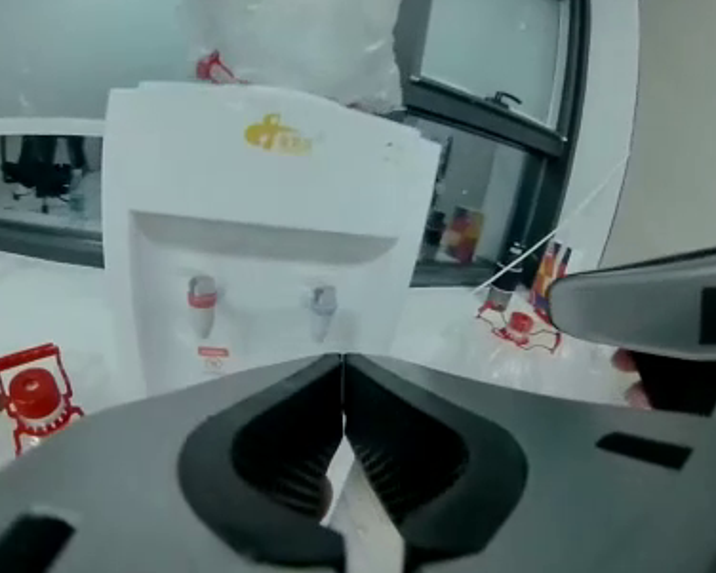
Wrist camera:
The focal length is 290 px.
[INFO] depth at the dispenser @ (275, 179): 20.7 centimetres
